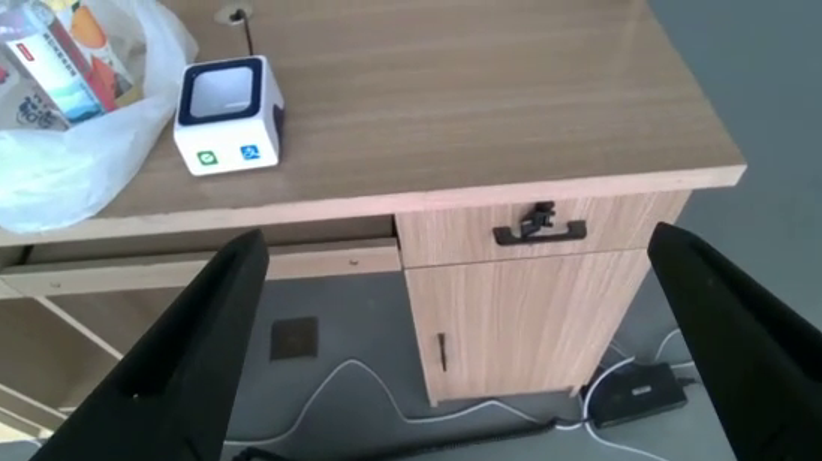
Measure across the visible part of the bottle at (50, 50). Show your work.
Physical size ~ 5.0 cm
Edges: (28, 71), (68, 34)
Size in pixels = sqrt((68 - 28)**2 + (71 - 34)**2) = 54 px
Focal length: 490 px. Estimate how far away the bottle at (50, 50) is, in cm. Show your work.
Distance = focal length * physical size / size in pixels = 490 * 5.0 / 54 = 45.4 cm
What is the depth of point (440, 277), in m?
0.635
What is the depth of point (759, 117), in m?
1.621
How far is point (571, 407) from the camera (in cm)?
109.5
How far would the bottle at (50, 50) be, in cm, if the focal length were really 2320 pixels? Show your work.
Distance = focal length * physical size / size in pixels = 2320 * 5.0 / 54 = 214.8 cm
